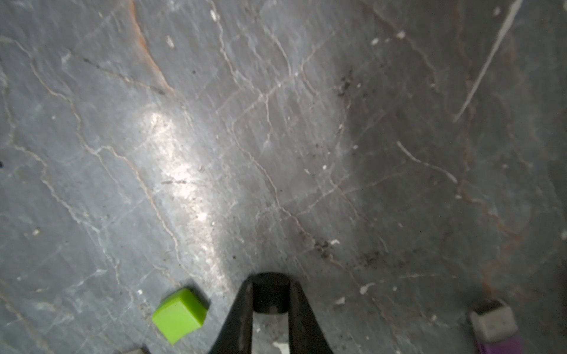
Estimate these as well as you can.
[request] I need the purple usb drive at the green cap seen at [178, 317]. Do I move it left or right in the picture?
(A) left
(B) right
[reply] A
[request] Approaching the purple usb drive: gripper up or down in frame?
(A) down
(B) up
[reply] A
